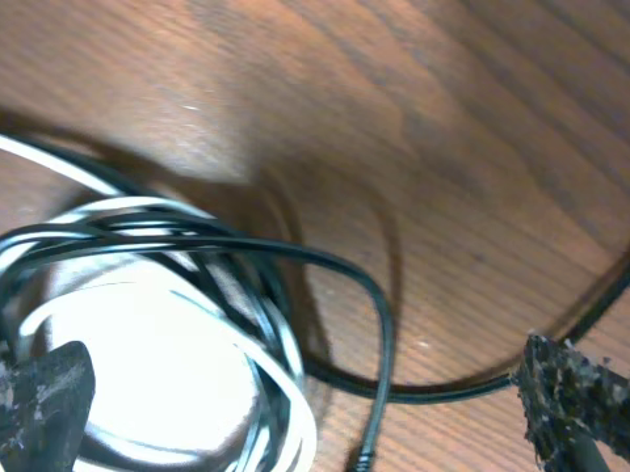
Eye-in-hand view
lens-to-spot at pixel (15,181) distance: 14 cm
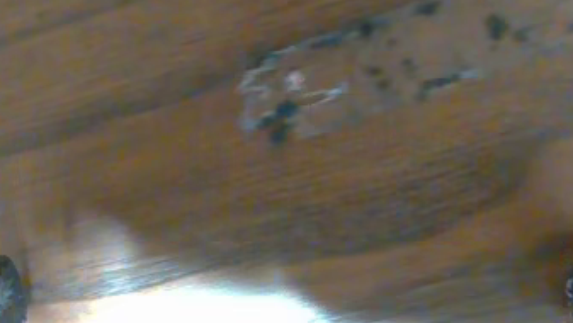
lens-to-spot at pixel (354,11) distance: 9 cm
